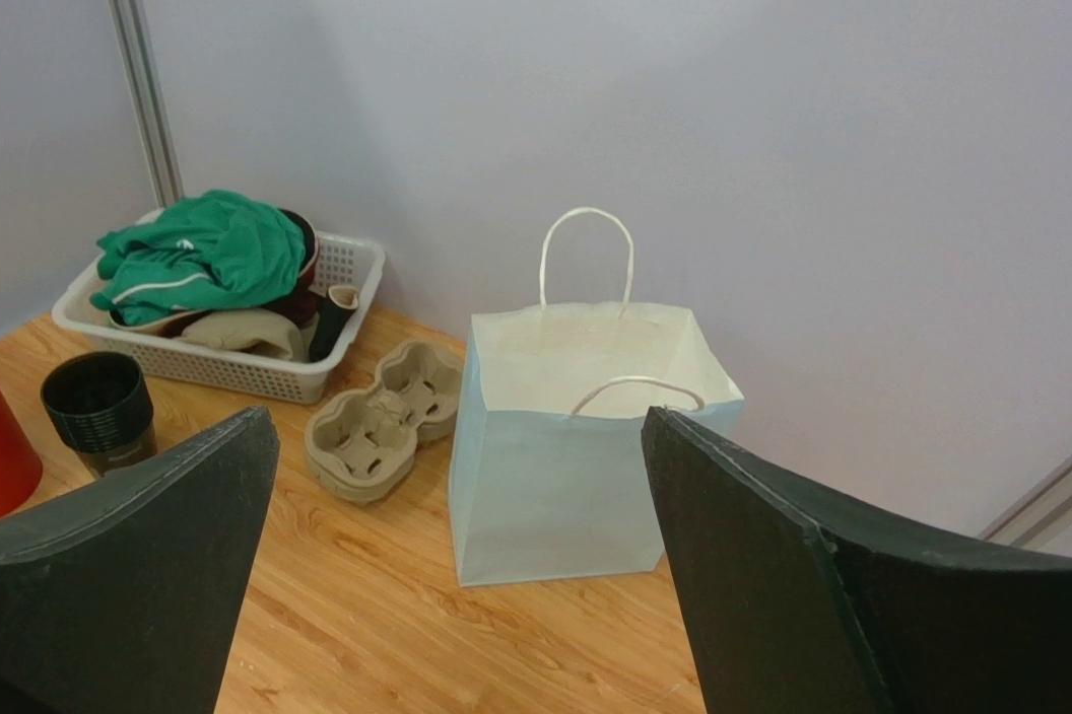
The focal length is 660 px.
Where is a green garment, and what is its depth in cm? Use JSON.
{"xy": [208, 259], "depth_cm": 73.5}
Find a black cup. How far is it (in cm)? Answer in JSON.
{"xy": [94, 387], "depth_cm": 67.4}
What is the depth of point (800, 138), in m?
0.57
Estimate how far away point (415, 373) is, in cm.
79.9
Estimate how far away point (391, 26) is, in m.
0.71
